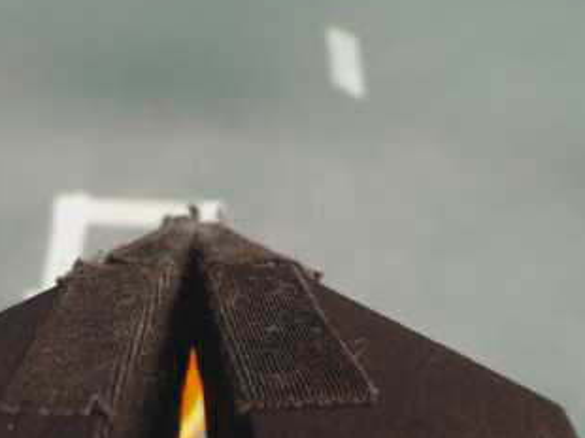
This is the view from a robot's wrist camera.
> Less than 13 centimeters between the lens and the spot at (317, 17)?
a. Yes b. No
b.
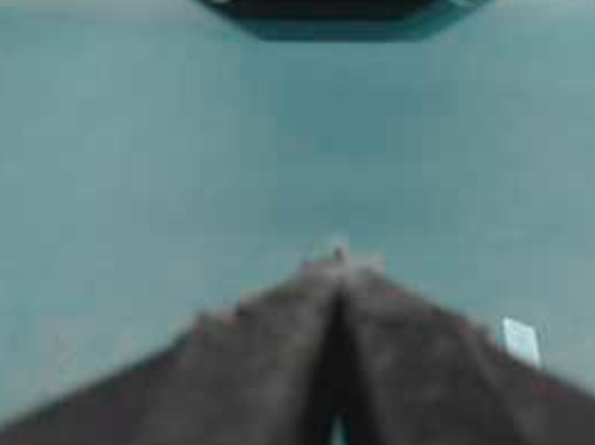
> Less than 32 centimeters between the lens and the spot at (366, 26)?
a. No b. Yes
a.
